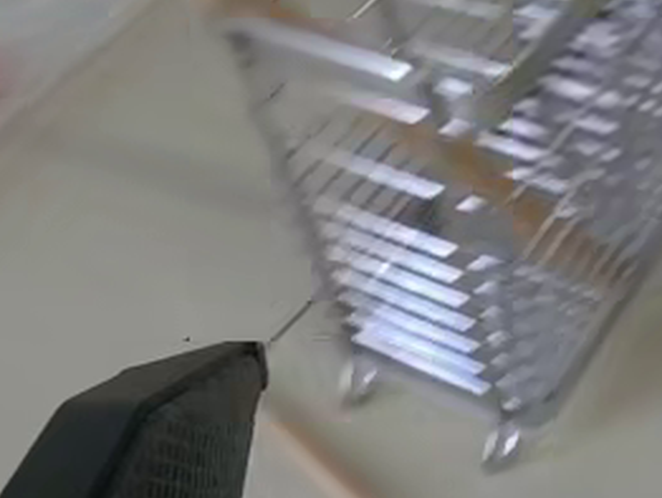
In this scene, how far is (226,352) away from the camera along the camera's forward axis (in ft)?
0.314

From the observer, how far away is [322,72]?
0.730 ft

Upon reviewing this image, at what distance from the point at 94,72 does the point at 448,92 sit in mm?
325

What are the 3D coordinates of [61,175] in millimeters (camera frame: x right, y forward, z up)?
(-111, 452, 30)

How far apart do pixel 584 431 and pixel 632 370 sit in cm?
2.7

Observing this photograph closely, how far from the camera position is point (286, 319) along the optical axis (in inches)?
14.21

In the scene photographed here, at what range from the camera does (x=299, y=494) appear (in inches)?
12.22

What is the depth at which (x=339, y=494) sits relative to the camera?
0.994ft

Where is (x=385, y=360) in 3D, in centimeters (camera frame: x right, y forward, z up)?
(1.7, 30.9, -3.4)

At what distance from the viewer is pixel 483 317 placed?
0.256 meters

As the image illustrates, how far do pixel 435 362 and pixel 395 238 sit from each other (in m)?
0.039

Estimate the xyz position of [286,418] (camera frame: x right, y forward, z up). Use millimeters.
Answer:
(-14, 332, -55)

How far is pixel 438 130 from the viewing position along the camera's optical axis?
209mm

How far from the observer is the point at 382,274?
300 millimetres

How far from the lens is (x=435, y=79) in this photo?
20.1 cm
